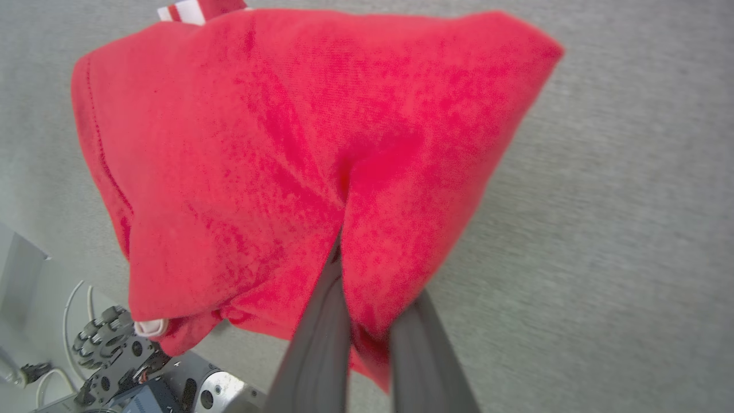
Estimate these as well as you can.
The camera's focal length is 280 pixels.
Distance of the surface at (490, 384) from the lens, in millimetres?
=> approximately 131 millimetres
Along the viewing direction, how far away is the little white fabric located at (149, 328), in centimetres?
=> approximately 14.2 centimetres
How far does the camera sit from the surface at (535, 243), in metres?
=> approximately 0.126 metres
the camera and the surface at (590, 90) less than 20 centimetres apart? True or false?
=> true
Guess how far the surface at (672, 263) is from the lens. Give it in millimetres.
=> approximately 111 millimetres
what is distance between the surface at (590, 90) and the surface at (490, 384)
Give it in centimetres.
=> approximately 14.3 centimetres
